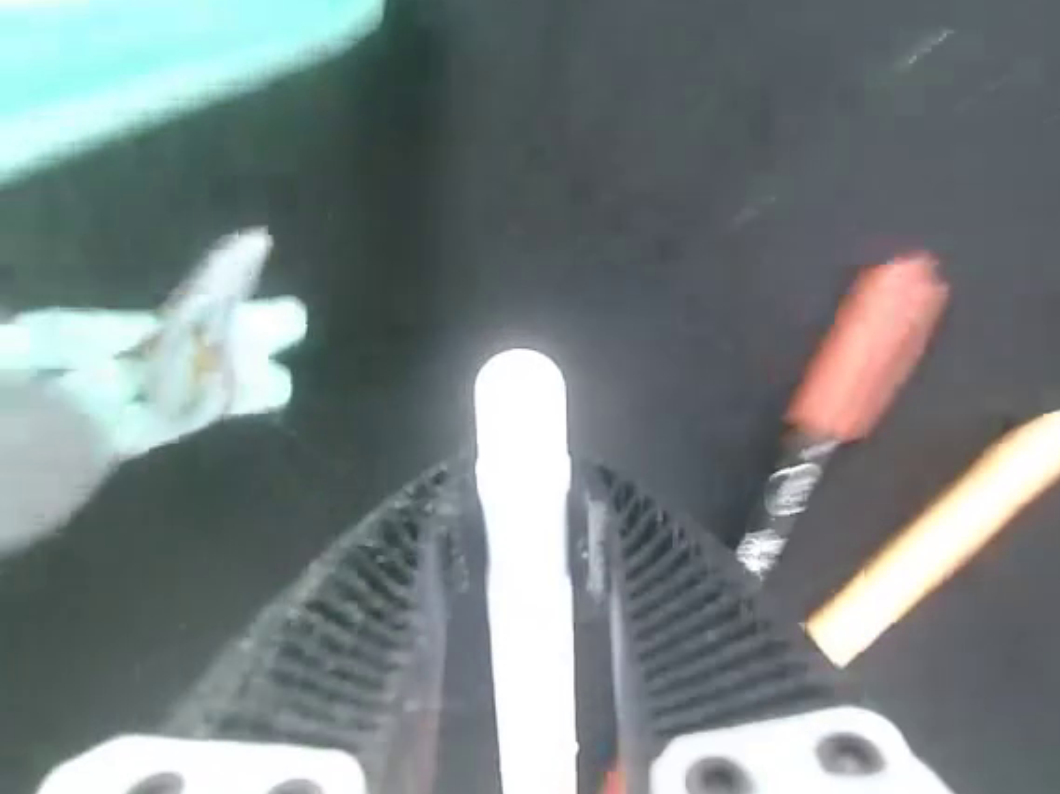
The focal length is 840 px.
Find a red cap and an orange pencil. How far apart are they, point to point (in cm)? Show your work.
Red cap: at (848, 386), depth ≈ 19.4 cm
Orange pencil: at (960, 530), depth ≈ 20.5 cm
Offset across the image ≈ 4.6 cm
Depth offset = 20.5 - 19.4 = 1.1 cm
Straight-line distance = sqrt(offset across the image^2 + depth offset^2) = sqrt(4.6^2 + 1.1^2) = 4.7 cm
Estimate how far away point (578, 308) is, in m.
0.194
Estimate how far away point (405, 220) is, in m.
0.187
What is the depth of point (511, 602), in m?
0.132
